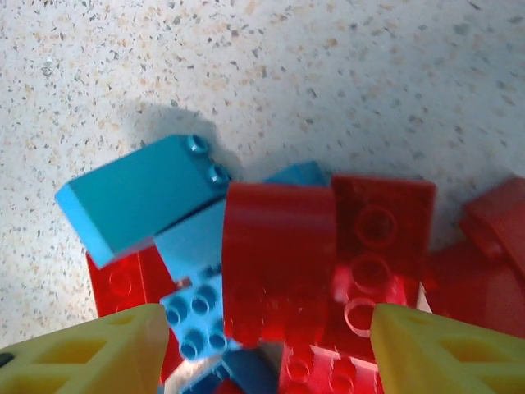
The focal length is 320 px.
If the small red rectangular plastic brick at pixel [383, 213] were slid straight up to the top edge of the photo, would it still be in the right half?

yes

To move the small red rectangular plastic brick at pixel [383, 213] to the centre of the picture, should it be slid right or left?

left

